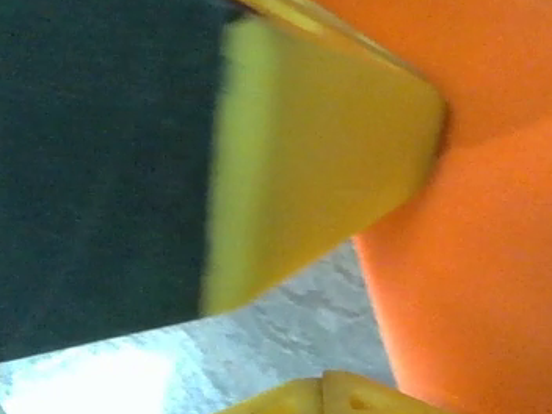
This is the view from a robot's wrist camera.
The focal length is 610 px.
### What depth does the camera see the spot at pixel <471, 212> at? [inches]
3.5

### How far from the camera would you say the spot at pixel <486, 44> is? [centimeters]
8.1

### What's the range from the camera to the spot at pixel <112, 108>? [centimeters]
6.2

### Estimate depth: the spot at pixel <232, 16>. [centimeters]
5.8

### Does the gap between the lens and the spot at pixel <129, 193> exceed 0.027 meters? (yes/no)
Yes.

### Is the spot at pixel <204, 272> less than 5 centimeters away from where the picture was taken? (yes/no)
No.

